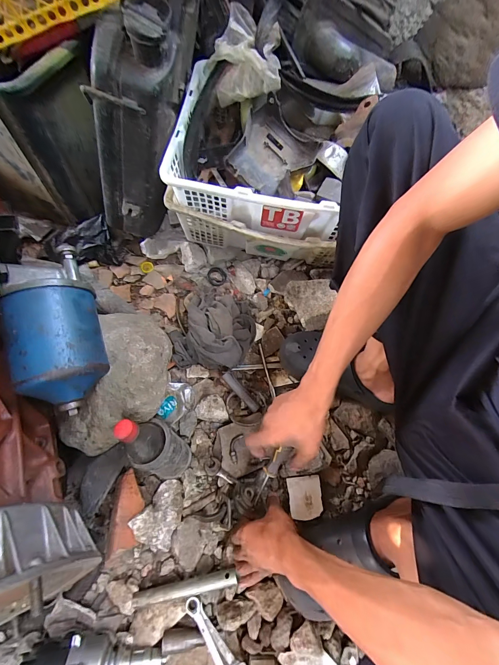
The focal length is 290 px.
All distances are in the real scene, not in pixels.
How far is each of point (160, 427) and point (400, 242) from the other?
0.438 m

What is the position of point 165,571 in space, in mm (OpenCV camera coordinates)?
(-145, 413, 508)

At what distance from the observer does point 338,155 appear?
0.627m

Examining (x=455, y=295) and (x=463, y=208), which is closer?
(x=463, y=208)

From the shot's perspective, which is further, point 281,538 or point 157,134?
point 157,134

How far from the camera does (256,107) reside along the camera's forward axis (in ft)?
1.955

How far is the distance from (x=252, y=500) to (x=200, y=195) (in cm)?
56.5

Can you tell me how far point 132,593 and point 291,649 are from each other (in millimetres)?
264

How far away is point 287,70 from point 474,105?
0.494 meters

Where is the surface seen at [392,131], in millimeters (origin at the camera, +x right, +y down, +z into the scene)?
(175, -245, 359)

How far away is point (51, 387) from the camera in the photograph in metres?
0.348

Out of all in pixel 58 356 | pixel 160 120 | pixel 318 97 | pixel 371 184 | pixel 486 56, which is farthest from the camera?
pixel 486 56

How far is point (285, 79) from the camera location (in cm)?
56.2

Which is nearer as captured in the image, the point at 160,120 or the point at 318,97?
the point at 160,120

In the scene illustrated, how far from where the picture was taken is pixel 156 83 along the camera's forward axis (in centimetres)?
46.0

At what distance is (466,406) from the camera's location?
0.322 metres

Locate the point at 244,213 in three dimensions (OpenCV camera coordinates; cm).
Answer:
(-1.1, -24.7, 61.3)

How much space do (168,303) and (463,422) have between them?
0.635 metres

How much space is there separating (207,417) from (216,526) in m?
0.195

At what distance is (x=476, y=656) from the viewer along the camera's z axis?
19.7 cm

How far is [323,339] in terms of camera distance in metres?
0.401

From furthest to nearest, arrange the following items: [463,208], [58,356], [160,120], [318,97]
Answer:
[318,97], [160,120], [58,356], [463,208]

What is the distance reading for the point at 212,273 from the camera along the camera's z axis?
2.541 ft
